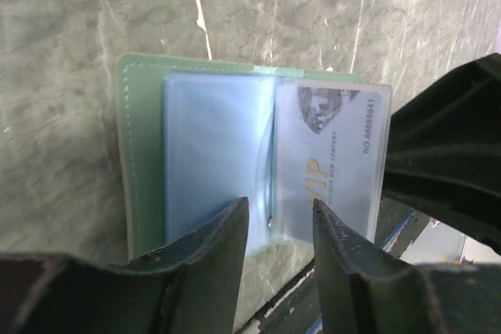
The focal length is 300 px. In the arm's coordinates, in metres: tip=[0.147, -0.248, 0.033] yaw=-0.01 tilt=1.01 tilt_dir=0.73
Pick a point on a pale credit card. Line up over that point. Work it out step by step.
Pale credit card: pixel (332, 160)
Going straight down, the gripper lands at: (260, 197)
Error right in the image ≈ 0.011 m
Error up in the image ≈ 0.024 m
Image right, in the arm's axes = (cos(yaw), sin(yaw)) = (cos(-0.01), sin(-0.01)) = (1.000, -0.010)
Image up, in the arm's axes = (-sin(yaw), cos(yaw)) = (0.010, 1.000)
Move = error right × image right + error up × image up = 0.011 × (1.000, -0.010) + 0.024 × (0.010, 1.000) = (0.011, 0.024) m
New position = tip + move = (0.147, -0.248) + (0.011, 0.024) = (0.158, -0.224) m
Distance to move = √(0.011² + 0.024²) = 0.026 m
Lined up before moving (within 0.02 m)? 0.026 ≥ 0.02, so no
